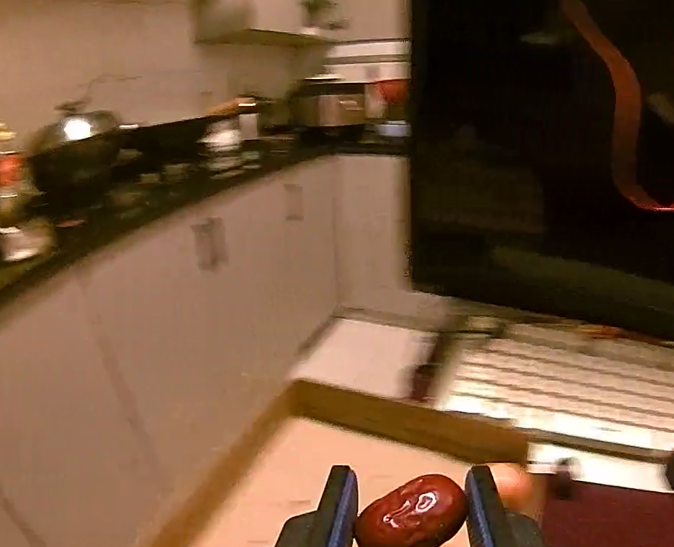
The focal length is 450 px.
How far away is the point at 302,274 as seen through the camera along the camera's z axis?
62.59 inches

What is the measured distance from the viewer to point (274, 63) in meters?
1.98

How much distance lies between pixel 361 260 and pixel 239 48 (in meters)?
1.09

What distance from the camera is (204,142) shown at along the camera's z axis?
132.0 cm

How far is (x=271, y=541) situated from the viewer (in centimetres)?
24.1

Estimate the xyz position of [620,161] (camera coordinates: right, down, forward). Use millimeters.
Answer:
(228, -106, 312)

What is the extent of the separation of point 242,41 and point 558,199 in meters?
1.73

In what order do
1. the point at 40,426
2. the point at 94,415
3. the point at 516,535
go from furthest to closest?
1. the point at 94,415
2. the point at 40,426
3. the point at 516,535

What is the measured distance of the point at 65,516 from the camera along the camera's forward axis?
0.71 meters

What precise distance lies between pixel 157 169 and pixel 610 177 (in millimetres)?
1087

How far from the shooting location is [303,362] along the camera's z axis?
1.67 meters

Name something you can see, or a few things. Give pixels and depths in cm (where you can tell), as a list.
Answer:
- shallow cardboard box (409,420): 31.3 cm
- cluttered counter (53,213)
- large dark monitor (670,126): 27.6 cm
- wrinkled red date (410,519): 8.9 cm

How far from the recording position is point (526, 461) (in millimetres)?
270

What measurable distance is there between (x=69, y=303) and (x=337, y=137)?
1200mm

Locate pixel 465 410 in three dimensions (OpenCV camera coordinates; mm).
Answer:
(98, 105, 321)

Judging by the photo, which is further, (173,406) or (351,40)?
(351,40)

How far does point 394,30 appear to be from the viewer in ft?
6.25

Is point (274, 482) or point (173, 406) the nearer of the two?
point (274, 482)
